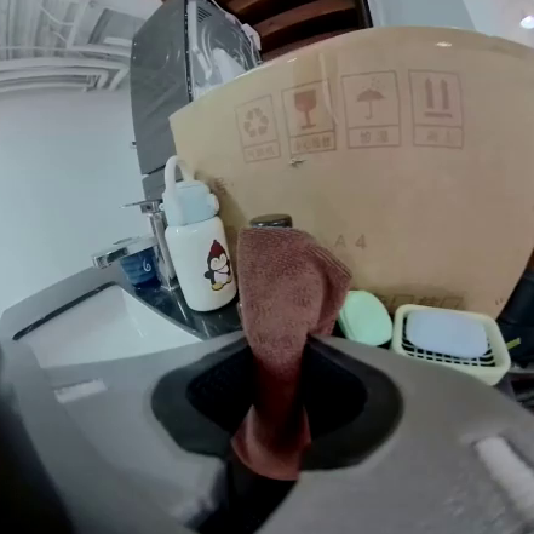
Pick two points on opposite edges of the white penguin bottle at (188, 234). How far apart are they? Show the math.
True span ~ 7.7 cm
Endpoints: (166, 239), (223, 227)
Span in the image = sqrt((223 - 166)**2 + (239 - 227)**2) = 58 px
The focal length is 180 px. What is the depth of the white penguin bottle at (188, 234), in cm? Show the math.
Depth = focal length * true span / span in the image = 180 * 7.7 / 58 = 23.9 cm
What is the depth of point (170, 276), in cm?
31.0
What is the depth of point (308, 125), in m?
0.160
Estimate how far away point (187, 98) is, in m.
0.515
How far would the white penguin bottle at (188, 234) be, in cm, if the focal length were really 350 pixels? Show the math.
Depth = focal length * true span / span in the image = 350 * 7.7 / 58 = 46.5 cm
